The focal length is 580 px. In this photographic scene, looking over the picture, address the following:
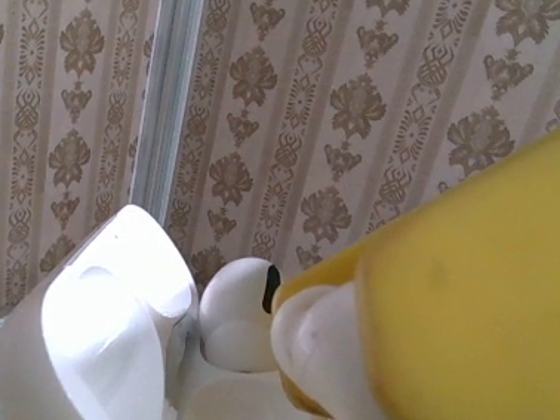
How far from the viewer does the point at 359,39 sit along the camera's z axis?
2.227 feet

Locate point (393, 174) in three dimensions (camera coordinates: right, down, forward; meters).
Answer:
(0.128, -0.039, 0.684)

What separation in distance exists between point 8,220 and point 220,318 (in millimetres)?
610

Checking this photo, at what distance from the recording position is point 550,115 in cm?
60.9

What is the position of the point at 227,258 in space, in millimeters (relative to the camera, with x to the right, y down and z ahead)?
(-75, 69, 806)

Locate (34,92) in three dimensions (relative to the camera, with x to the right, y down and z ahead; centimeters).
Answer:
(-26.4, -12.6, 61.3)

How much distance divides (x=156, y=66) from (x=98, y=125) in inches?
4.57

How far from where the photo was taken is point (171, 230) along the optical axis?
84.1 cm

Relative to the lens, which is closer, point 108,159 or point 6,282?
point 6,282

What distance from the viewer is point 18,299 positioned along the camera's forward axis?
0.679 metres

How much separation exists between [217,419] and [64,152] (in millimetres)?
652

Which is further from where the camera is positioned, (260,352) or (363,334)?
(260,352)

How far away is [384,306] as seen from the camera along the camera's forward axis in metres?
0.042

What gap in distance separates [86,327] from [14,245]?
64.1 cm

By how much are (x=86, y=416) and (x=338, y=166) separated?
0.655 meters

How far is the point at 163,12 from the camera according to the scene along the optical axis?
2.457ft

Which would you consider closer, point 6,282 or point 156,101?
point 6,282

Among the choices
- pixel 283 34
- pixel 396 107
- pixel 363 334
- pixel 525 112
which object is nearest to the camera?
pixel 363 334

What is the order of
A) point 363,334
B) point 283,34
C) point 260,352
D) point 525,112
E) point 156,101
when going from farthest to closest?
point 156,101 → point 283,34 → point 525,112 → point 260,352 → point 363,334

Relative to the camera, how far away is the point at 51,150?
2.153 ft

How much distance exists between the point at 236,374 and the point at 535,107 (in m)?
0.598

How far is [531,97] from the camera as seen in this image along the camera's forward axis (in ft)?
2.013

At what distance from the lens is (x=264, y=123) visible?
0.746m
